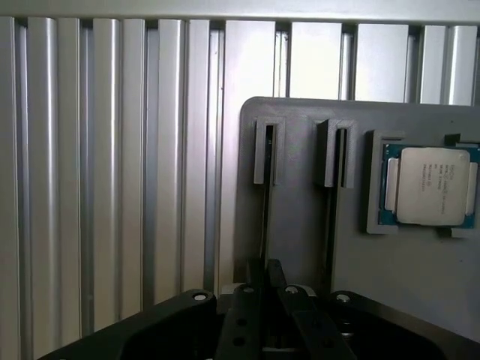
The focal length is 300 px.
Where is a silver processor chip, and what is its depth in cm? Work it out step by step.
Pixel: (433, 174)
Endpoints: (429, 225), (436, 147)
Apparent span = √((436 − 429)² + (225 − 147)²) = 78 px
True span ≈ 4.2 cm
Depth = focal length × true span / apparent span = 300 × 4.2 / 78 = 16.2 cm
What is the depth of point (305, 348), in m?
0.07
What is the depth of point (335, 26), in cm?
17.6
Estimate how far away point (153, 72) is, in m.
0.18
